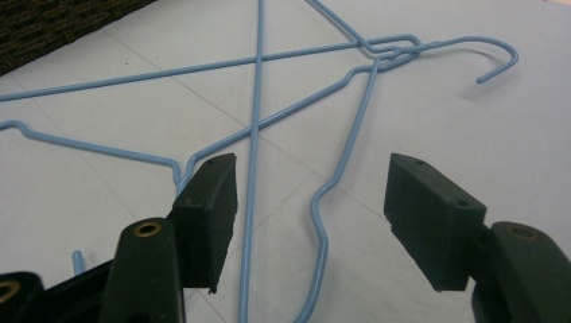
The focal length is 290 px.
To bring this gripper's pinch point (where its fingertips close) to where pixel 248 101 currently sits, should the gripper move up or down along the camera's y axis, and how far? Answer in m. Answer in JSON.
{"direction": "up", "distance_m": 0.052}

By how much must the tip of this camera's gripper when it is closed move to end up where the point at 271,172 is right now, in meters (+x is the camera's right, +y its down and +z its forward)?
(-0.017, 0.001, 0.072)

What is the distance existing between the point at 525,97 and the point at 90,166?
0.310m

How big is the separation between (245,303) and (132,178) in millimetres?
110

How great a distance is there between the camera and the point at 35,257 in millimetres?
160

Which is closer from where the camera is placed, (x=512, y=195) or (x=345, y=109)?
(x=512, y=195)

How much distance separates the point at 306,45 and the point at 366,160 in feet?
0.447

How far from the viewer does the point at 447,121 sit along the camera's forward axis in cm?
20.0

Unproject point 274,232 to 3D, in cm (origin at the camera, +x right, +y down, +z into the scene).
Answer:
(-0.6, 3.9, 16.1)

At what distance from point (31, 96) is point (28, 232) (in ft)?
0.453

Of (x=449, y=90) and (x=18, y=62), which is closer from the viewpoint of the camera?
(x=449, y=90)

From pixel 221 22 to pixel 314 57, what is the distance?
0.115 metres

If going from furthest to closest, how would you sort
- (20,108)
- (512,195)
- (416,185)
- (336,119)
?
(20,108), (336,119), (512,195), (416,185)

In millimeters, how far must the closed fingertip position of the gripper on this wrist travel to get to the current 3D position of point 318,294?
64

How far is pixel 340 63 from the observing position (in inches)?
9.70

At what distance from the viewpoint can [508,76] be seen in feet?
0.735

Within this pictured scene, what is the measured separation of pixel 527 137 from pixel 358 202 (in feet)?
0.402

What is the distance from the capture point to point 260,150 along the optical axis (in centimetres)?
19.6

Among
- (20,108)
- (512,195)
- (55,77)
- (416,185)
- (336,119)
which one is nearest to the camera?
(416,185)

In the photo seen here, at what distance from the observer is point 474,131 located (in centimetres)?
19.4

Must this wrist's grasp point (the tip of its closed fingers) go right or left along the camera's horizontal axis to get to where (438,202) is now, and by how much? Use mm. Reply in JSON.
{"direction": "right", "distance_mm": 30}

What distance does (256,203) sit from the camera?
17.2cm

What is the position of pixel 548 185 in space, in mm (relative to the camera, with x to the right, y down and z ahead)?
(152, 14, 168)

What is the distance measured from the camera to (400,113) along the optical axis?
20.8 centimetres

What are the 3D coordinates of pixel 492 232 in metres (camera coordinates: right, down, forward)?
(0.047, 0.016, 0.065)

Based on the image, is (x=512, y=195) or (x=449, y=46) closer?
(x=512, y=195)

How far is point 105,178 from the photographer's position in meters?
0.191
